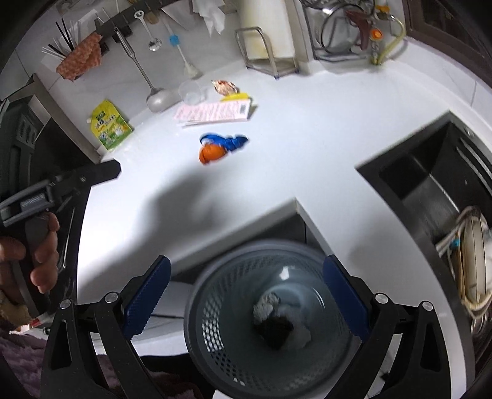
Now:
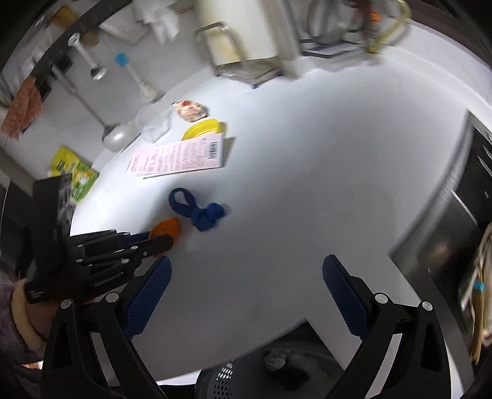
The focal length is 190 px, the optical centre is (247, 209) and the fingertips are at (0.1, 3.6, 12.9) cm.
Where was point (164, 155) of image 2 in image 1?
[205, 110]
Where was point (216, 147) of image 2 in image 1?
[245, 108]
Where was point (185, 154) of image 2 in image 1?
[221, 110]
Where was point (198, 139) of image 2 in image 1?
[232, 102]
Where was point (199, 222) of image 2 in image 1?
[227, 145]
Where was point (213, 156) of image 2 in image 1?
[242, 113]
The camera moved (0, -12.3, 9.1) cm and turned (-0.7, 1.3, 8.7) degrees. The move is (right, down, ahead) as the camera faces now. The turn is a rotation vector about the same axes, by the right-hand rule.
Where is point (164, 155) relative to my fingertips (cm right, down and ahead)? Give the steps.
Match in image 1: (205, 110)
Lens distortion: too large to triangulate
Depth: about 28.6 cm
Right of the camera: about -13.7 cm
Down from the camera: about -8.9 cm
Offset = (right, down, depth) - fingertips = (-13.7, -8.9, 28.6) - (0.1, 3.6, 12.9) = (-13.8, -12.5, 15.7) cm
Would closing now pinch that exact spot? no
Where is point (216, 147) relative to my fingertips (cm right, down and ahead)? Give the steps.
Match in image 1: (245, 108)
Lens distortion: too large to triangulate
Depth: about 25.6 cm
Right of the camera: about -4.3 cm
Down from the camera: about -8.7 cm
Offset = (right, down, depth) - fingertips = (-4.3, -8.7, 25.6) - (0.1, 3.6, 12.9) = (-4.4, -12.3, 12.7) cm
Would closing now pinch that exact spot? no
